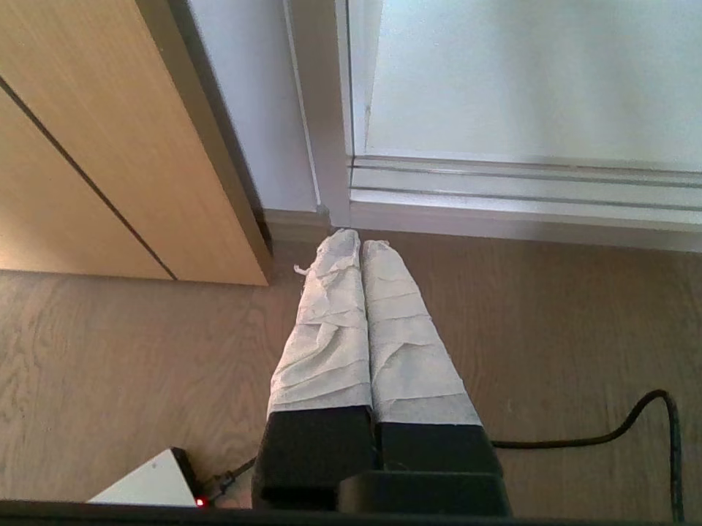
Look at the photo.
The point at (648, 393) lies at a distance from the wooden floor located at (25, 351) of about 92.2 cm.
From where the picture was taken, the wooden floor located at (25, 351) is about 70.7 cm away.
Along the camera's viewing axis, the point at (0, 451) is 64.7 cm out.
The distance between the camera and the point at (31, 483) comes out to 63.0 cm.
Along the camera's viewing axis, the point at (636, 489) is 63.6 cm out.
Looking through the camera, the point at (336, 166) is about 65.5 cm away.
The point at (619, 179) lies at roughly 76.4 cm from the camera.
